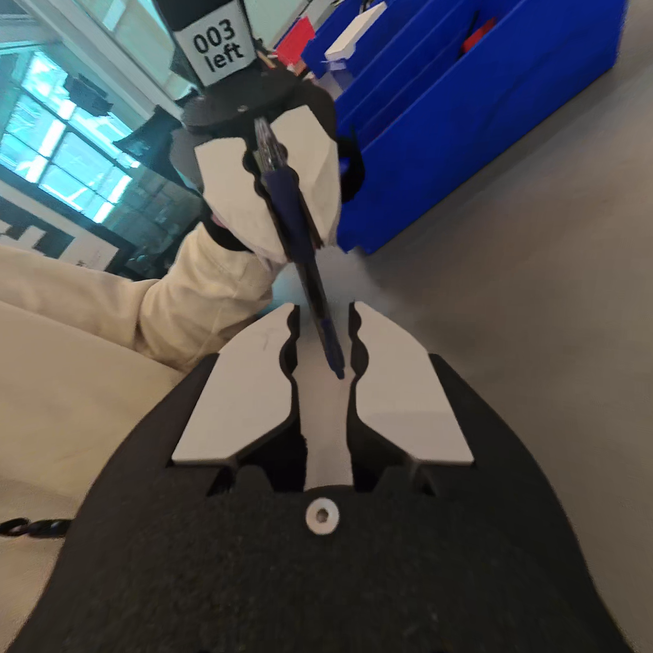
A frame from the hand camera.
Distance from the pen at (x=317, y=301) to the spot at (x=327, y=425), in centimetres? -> ~14.7 centimeters
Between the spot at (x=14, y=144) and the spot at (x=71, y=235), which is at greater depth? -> the spot at (x=14, y=144)
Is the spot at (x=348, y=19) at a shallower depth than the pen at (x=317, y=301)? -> no
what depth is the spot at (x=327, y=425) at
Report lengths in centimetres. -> ~24.8 centimeters
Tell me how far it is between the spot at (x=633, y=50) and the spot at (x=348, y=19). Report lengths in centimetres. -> ~121.1 centimeters
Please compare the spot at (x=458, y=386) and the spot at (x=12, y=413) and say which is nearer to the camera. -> the spot at (x=458, y=386)
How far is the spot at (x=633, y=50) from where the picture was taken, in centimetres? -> ~23.9 centimeters
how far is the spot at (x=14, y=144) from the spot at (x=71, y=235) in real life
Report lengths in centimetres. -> ~539.5 centimeters
